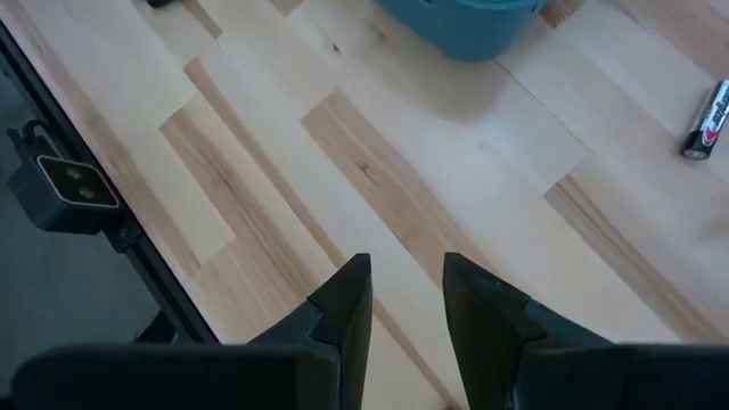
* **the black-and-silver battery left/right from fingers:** 19 cm to the right
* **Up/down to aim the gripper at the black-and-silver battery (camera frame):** Up
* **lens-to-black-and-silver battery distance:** 22 cm
